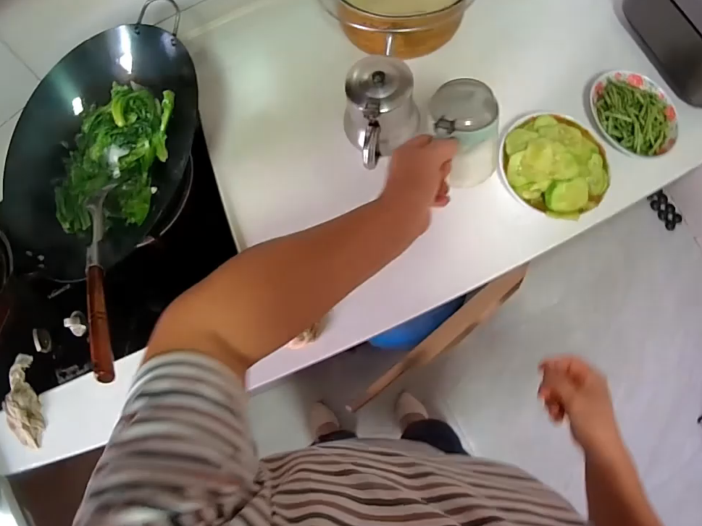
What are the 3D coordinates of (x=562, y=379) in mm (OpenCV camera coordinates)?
(233, 140, 454)

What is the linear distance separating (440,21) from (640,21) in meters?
0.412

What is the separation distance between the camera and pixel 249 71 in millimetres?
693

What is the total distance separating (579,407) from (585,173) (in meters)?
0.340

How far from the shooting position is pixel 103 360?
401 millimetres

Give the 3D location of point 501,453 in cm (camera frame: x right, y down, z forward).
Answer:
(44.9, 62.5, 127.9)

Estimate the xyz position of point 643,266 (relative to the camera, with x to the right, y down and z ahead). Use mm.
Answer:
(1032, 37, 1343)

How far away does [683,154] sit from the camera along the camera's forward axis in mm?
584

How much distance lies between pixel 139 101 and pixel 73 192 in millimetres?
188

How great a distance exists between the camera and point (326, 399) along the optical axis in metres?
1.384

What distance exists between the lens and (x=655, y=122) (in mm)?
584

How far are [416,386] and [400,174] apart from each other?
1.122 m

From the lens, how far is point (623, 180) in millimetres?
573

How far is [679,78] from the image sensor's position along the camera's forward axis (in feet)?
1.968

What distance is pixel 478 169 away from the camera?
0.492 m

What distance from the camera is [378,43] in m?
0.636

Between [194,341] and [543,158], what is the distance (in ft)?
1.633
